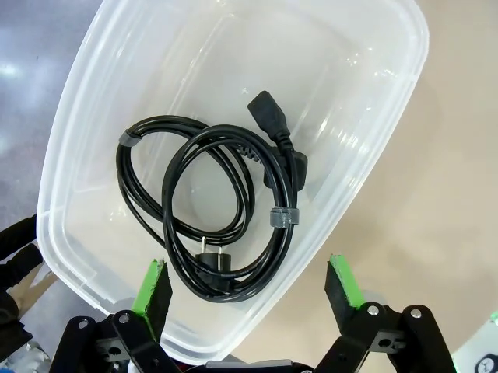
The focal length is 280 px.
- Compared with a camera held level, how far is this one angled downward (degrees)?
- 74 deg
